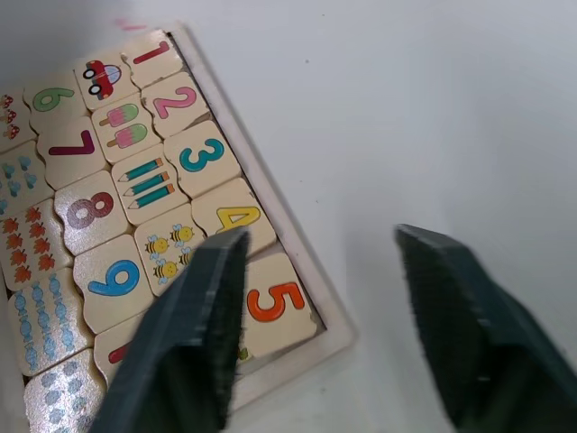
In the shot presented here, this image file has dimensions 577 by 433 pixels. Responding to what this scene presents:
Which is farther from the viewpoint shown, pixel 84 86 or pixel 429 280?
pixel 84 86

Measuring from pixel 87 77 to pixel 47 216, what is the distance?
81 mm

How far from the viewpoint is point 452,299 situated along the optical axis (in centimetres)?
6.9

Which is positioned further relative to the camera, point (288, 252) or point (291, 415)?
point (288, 252)

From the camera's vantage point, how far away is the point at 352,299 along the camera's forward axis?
13.8 cm

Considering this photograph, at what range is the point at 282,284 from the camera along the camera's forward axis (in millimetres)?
140

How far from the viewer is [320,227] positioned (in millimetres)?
150

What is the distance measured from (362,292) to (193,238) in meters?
0.074

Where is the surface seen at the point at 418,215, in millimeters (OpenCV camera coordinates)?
(57, 1, 150)

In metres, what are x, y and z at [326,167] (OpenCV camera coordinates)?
(0.019, -0.021, 0.161)

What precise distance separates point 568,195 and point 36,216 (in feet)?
0.779

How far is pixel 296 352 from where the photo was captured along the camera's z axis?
0.131 m

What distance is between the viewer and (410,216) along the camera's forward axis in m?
0.150

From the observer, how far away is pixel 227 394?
0.070 meters

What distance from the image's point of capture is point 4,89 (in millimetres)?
189

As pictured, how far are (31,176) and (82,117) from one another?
3.8 cm

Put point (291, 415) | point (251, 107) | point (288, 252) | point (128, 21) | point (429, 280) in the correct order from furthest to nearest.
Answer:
point (128, 21), point (251, 107), point (288, 252), point (291, 415), point (429, 280)

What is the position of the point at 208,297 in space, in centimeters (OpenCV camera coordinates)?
(-1.4, 1.6, 6.5)

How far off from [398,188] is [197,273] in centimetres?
11.1

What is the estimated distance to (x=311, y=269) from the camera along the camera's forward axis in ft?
0.469

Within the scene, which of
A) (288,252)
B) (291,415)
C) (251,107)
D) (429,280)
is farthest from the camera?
(251,107)

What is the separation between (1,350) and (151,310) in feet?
0.395

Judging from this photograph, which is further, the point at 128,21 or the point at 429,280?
the point at 128,21
